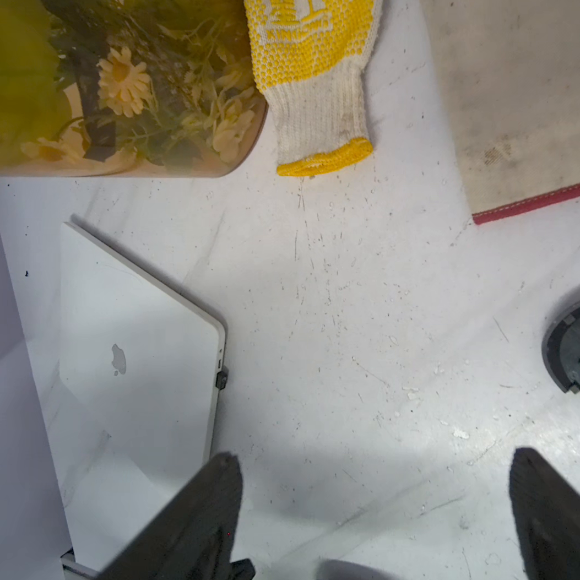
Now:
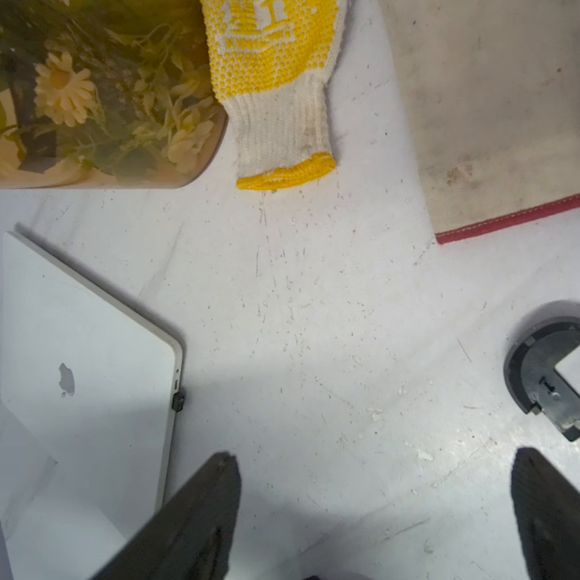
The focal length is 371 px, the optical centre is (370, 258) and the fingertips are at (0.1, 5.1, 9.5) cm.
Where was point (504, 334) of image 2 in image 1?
[543, 313]
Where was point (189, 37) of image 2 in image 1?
[232, 30]
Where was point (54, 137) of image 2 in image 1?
[113, 127]
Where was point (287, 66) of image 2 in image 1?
[325, 54]
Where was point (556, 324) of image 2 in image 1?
out of view
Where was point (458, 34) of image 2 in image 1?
[496, 13]
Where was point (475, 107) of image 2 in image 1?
[513, 86]
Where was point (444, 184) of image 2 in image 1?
[481, 164]
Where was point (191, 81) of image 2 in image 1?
[234, 73]
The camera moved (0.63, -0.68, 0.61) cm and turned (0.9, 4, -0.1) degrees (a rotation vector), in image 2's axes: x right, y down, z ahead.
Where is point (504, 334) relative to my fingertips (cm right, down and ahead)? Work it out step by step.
In image 1: (543, 313)
Lens distortion: small, but non-square pixels can throw off triangulation
Estimated depth: about 19.9 cm
Right of the camera: about 7.2 cm
Down from the camera: about 3.8 cm
From the fingertips = (right, down, depth) - fingertips = (7.2, 3.8, 19.9) - (0.1, 5.1, 9.5) = (7.1, -1.3, 10.4) cm
Is that point where the fingertips would close? no
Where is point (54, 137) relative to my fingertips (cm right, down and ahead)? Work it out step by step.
In image 1: (113, 127)
Lens distortion: small
Corrected for the turn = (113, 127) rotated by (-0.9, -4, 0.1) degrees = (75, 126)
Parallax in x = 75 - 54 = 21 px
Pixels from centre = 75 - 370 = -295 px
Depth = (focal length * move right - pixels from centre * move ahead) / parallax = (371 * 0.63 - (-295) * 0.61) / 21 = (233.73 - (-179.95)) / 21 = 413.68 / 21 = 19.7 cm
Right of the camera: about -16.8 cm
Down from the camera: about -6.0 cm
From the fingertips = (right, down, depth) - fingertips = (-16.8, -6.0, 19.7) - (0.1, 5.1, 9.5) = (-16.9, -11.1, 10.2) cm
Is that point where the fingertips would close? no
